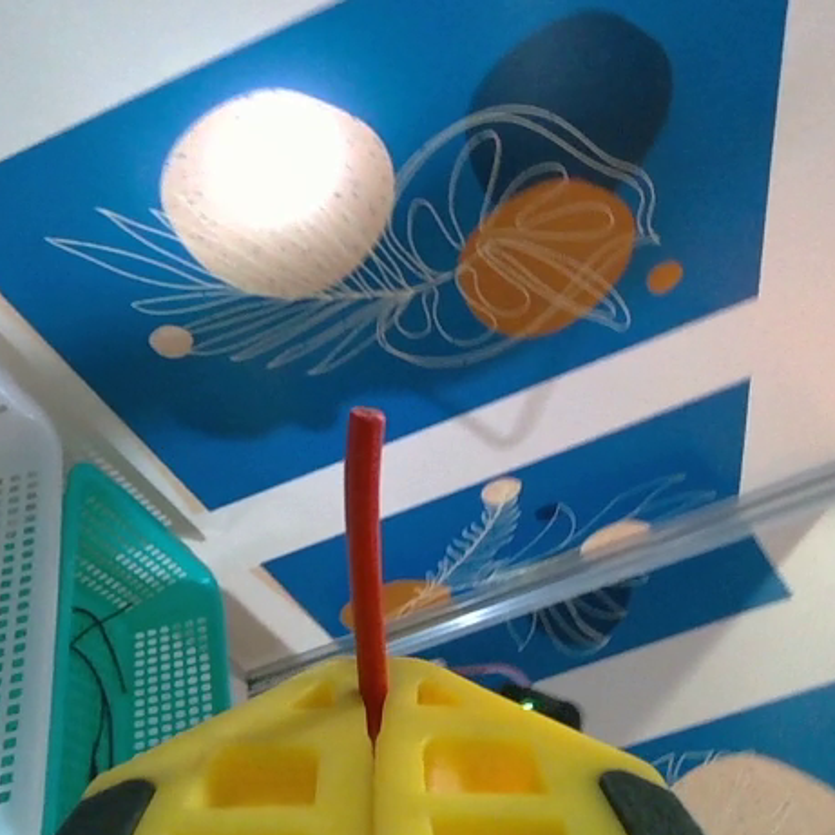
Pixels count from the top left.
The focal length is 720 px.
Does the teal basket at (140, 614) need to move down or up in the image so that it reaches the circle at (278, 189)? Up
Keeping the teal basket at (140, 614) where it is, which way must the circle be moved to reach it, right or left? Left
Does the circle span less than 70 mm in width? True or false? False
